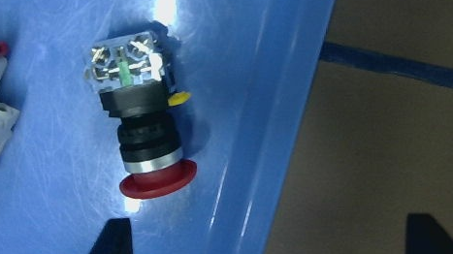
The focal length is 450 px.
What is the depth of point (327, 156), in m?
0.24
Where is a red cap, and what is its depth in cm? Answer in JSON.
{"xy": [157, 183], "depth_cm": 20.1}
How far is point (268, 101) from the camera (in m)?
0.22
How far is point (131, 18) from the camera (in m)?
0.22
